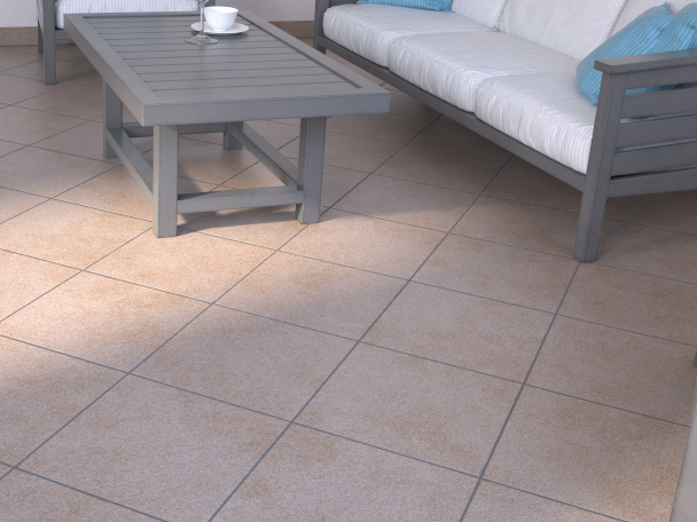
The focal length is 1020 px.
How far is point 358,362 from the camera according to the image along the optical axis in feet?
7.87

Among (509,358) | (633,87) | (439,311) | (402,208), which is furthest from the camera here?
(402,208)

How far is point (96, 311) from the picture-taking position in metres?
2.52

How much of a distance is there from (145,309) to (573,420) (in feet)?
3.48

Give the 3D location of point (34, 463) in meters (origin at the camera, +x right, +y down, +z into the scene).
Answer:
(-0.60, 0.39, 1.94)

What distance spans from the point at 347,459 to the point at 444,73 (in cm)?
195

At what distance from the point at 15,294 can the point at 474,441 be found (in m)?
1.22

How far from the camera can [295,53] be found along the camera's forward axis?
3255mm

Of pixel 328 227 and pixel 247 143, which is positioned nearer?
pixel 328 227

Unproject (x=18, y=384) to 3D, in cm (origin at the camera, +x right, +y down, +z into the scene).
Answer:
(-72, 27, 218)

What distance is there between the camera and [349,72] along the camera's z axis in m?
3.02

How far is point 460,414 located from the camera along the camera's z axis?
2.23 metres

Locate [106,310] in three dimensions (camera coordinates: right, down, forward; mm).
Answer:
(-609, 126, 2529)

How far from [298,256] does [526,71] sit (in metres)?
1.20

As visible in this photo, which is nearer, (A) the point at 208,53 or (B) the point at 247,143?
(A) the point at 208,53

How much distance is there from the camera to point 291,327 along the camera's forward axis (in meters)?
2.53

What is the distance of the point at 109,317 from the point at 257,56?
108 centimetres

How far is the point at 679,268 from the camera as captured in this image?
3.06 meters

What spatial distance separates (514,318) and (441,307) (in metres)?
0.19

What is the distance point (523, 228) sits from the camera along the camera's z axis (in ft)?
10.7

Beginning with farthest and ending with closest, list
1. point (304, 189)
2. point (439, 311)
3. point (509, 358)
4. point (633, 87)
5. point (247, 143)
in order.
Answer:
point (247, 143)
point (304, 189)
point (633, 87)
point (439, 311)
point (509, 358)

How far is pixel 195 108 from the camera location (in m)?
2.62
